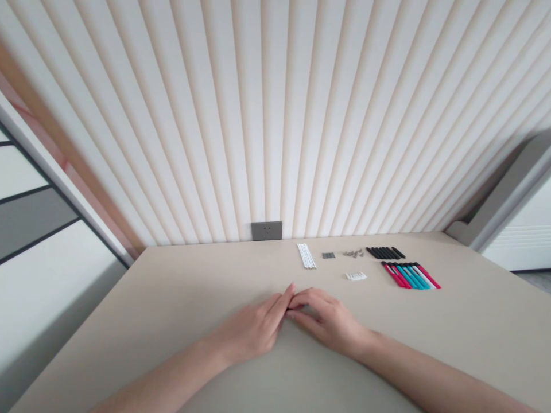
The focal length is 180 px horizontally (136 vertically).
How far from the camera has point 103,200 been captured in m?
0.428

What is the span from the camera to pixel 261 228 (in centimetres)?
52.1

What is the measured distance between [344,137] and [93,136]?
946 millimetres

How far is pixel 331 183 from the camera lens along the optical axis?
3.657 feet

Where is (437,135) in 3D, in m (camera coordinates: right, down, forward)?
(0.350, -0.205, 0.379)

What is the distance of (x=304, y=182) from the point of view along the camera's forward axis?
1108 millimetres

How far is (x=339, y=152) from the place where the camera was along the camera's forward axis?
0.967 m

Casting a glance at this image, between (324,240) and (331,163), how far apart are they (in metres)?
0.667

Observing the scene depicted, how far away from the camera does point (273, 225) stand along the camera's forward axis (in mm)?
515

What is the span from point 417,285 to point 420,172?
1.148 ft

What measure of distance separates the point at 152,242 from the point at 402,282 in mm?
664

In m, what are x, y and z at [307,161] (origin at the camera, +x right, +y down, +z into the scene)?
(0.180, -0.337, 1.006)

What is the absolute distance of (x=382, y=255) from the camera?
1.610ft

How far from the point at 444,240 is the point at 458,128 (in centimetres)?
43.8

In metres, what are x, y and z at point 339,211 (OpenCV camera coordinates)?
(0.449, 0.043, 1.264)

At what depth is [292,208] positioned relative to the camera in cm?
123.1

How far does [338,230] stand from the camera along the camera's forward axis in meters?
1.398

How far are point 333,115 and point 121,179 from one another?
898 mm
